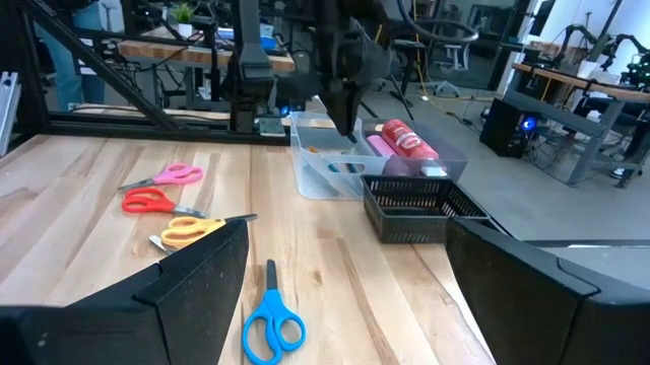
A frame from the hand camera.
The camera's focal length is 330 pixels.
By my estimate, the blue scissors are 317 millimeters from the camera.
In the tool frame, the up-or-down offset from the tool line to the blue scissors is 173 millimeters down.
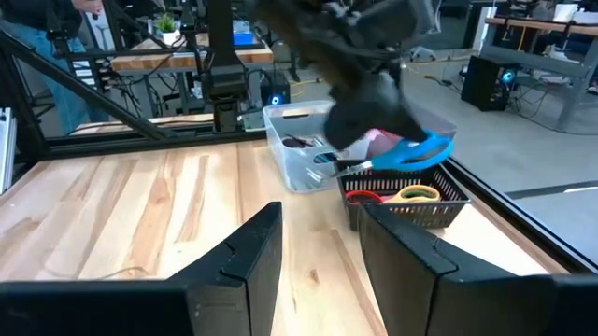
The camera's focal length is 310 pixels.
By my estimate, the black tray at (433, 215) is 384 millimeters from the camera.
